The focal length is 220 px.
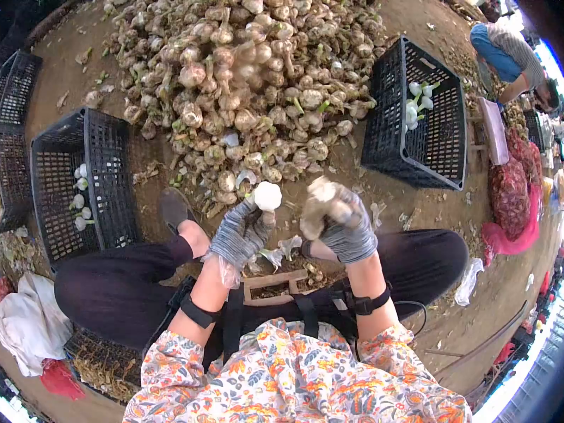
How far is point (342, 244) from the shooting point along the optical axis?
29.5 centimetres

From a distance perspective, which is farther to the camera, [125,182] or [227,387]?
[125,182]

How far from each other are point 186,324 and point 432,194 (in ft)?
3.091

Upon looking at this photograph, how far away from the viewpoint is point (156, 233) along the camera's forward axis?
61.0 centimetres

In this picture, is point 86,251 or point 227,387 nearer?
point 227,387

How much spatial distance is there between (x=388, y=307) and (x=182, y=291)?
1.153 ft

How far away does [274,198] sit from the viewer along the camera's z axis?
33.3 cm

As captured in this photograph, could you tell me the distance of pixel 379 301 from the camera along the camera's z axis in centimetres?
31.2

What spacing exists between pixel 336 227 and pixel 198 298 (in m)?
0.235

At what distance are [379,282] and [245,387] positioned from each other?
0.824 feet

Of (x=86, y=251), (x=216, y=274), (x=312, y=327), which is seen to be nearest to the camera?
(x=216, y=274)

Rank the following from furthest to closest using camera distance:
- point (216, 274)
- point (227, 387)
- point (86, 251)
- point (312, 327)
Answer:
point (86, 251) → point (312, 327) → point (216, 274) → point (227, 387)

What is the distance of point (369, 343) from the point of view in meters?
0.314

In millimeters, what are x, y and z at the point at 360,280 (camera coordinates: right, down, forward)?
(126, 108, 317)

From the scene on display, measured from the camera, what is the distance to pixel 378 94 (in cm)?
61.7

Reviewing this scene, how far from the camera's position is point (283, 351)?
0.256 m

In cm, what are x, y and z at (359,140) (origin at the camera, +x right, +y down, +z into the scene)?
(26.6, -23.9, 67.5)

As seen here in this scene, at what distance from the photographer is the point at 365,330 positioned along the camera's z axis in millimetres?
323

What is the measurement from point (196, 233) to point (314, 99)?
482 millimetres

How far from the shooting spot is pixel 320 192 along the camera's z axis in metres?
0.234

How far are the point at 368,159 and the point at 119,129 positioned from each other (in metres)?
0.819

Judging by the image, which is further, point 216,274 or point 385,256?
point 385,256

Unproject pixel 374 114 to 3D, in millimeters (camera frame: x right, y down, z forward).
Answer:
(322, -327, 637)
